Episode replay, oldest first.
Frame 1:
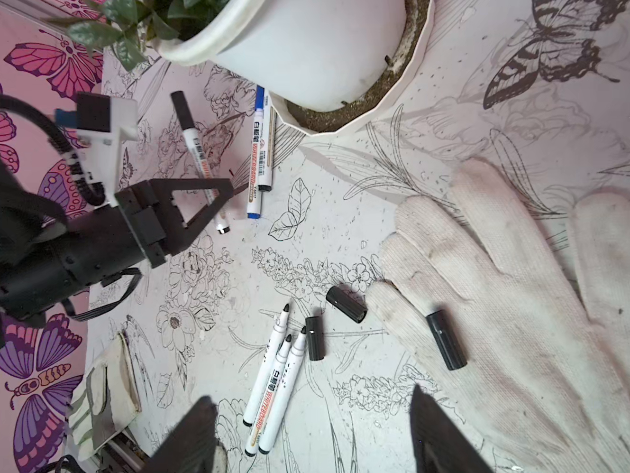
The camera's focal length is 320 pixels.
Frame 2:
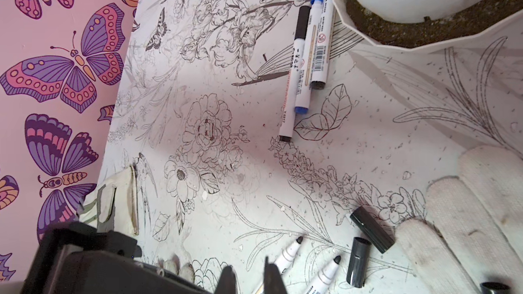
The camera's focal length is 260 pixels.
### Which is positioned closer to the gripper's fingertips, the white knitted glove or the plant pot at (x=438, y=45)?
the white knitted glove

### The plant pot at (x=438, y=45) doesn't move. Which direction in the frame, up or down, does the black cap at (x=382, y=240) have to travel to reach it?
up

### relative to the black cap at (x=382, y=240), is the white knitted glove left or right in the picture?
right

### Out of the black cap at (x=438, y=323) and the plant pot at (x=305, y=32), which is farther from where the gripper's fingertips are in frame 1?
the plant pot

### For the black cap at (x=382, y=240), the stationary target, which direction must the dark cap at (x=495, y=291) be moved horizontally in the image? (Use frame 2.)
left

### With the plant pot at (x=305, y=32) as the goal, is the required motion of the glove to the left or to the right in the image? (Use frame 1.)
left

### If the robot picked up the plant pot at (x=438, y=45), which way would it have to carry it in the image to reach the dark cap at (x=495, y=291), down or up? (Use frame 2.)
down

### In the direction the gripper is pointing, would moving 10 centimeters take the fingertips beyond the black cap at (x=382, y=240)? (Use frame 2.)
yes

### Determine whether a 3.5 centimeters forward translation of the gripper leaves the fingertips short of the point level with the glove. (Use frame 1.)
yes

